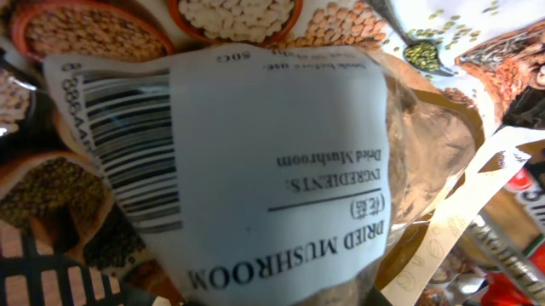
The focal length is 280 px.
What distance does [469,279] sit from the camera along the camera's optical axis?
0.704ft

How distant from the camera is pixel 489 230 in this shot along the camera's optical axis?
0.177 meters

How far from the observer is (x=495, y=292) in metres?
0.200

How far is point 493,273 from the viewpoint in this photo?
0.616ft

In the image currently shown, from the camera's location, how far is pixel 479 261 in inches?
7.48

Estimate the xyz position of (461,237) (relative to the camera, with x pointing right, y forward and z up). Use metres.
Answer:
(0.126, 0.186, -0.058)

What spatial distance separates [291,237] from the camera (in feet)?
0.220

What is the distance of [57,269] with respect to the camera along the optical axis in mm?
163

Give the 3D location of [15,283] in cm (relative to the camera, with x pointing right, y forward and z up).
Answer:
(-13.4, 14.1, -6.7)

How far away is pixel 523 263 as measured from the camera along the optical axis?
0.177 metres

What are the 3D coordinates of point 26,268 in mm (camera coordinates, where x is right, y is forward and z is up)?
(-134, 148, -62)

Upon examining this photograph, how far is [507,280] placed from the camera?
18.4cm
